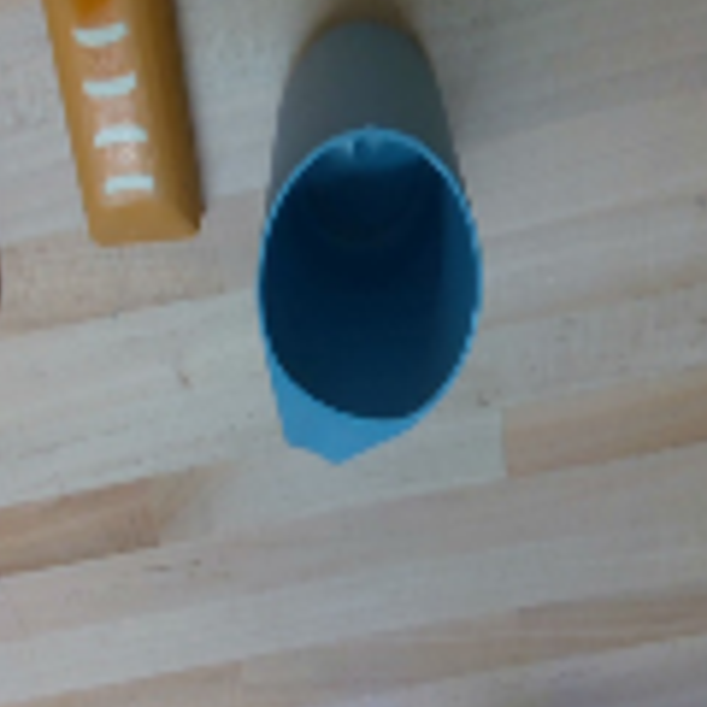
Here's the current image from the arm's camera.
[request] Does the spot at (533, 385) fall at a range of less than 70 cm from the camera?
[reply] yes
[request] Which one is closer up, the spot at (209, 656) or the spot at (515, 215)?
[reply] the spot at (515, 215)
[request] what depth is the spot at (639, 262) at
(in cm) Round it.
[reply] 36 cm
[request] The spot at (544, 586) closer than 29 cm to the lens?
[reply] no
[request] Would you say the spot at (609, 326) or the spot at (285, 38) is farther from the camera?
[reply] the spot at (609, 326)
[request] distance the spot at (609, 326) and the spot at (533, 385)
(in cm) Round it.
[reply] 4 cm
